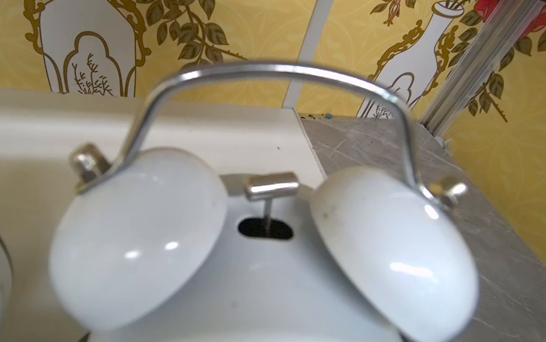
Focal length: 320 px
Prompt: How do the spot at x=297, y=148 and the spot at x=498, y=228 compare, which is closer to the camera?
Response: The spot at x=297, y=148.

Prompt: How do the spot at x=358, y=24 and the spot at x=70, y=7 compare, which is closer to the camera?
Response: The spot at x=70, y=7.

Prompt: How do the spot at x=467, y=152 and the spot at x=171, y=50 compare, which is closer to the camera?
Response: The spot at x=171, y=50.

Prompt: What distance separates the spot at x=263, y=34 from the camera? Measure in meters.
Response: 0.502 m.

Prompt: Measure how far the spot at x=70, y=7 and the spot at x=498, y=228 are from each other. Measure in meters.
Response: 0.680 m.

